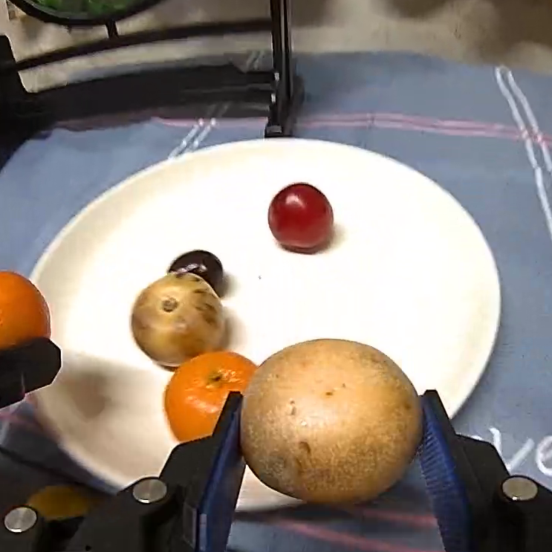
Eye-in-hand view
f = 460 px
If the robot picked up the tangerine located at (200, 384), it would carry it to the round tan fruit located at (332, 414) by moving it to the right in the frame.
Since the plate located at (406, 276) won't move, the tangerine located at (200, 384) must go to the right in the image to meet it.
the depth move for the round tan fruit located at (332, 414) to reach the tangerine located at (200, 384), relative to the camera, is farther
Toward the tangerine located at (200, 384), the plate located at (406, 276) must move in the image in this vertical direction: down.
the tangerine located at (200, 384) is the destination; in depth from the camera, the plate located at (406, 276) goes closer
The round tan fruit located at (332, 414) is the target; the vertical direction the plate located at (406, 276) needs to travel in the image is down.
